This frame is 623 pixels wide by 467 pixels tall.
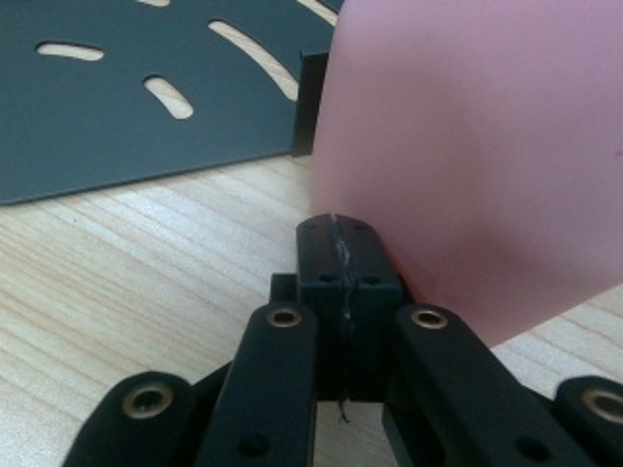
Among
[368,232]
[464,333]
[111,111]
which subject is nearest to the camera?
[464,333]

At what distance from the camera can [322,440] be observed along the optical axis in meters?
0.091

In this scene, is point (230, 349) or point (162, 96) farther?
point (162, 96)

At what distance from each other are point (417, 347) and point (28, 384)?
0.093m

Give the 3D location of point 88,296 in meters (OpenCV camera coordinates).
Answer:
(-0.060, 0.017, 0.111)

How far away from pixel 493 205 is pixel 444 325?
1.08 inches

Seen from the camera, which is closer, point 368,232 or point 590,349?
point 368,232

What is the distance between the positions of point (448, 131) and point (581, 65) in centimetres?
2.1

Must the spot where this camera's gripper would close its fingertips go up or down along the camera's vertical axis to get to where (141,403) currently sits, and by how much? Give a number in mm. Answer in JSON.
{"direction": "down", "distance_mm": 18}

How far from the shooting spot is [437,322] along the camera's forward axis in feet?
0.247

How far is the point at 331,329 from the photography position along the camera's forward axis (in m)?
0.080

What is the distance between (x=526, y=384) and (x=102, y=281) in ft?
0.382

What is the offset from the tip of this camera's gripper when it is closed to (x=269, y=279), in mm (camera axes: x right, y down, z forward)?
(-15, 7, 7)

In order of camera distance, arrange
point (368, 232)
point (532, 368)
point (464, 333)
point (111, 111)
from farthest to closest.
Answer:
point (111, 111) → point (532, 368) → point (368, 232) → point (464, 333)

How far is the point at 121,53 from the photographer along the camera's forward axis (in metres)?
0.156

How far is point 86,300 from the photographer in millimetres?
111

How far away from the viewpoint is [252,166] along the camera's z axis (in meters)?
0.139

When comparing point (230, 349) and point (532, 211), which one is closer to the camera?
point (532, 211)

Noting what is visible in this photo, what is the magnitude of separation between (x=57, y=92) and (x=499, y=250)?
0.148 m

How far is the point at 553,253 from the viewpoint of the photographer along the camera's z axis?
0.272ft

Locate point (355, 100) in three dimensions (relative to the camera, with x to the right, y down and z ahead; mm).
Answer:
(8, -24, 76)

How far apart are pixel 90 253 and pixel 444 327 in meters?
0.097

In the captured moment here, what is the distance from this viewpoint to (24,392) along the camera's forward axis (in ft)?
0.322

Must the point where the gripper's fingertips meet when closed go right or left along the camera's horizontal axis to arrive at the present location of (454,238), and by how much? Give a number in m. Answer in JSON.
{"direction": "right", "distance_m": 0.029}

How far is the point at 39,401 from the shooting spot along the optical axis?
9.8cm

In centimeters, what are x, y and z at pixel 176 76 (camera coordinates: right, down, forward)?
(-5.0, -5.8, 15.2)

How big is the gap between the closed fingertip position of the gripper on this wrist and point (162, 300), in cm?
4.5
